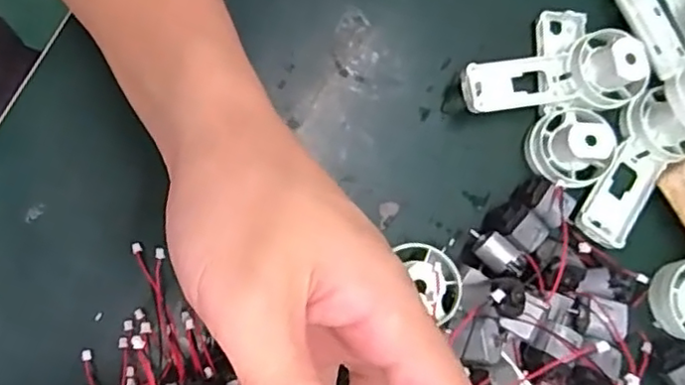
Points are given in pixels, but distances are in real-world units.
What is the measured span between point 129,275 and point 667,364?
0.261m

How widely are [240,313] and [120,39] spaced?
129 millimetres

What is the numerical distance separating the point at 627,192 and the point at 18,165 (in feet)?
1.022

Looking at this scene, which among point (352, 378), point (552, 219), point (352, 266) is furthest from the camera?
point (552, 219)

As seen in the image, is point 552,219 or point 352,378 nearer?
point 352,378

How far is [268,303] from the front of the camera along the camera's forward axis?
0.545 ft

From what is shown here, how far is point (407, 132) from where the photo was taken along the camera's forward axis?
1.099ft

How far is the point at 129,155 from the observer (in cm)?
28.5

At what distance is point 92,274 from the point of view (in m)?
0.281

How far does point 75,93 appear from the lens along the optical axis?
0.276 m

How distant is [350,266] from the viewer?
0.178 meters

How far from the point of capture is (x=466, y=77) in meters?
0.324

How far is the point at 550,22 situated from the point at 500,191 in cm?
9.9

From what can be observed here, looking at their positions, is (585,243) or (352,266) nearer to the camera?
(352,266)

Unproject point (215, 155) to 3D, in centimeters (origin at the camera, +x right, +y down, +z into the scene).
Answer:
(-3.9, -1.1, 18.1)

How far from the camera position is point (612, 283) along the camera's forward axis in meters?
0.324

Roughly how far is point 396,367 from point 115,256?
0.162 meters

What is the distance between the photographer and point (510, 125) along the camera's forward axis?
34.7 centimetres

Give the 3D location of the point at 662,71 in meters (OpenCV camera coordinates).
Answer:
(0.158, -0.063, 0.352)

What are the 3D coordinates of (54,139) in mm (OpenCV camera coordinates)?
(-141, -26, 279)

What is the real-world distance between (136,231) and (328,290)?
0.145m

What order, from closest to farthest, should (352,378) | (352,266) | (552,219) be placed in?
(352,266)
(352,378)
(552,219)
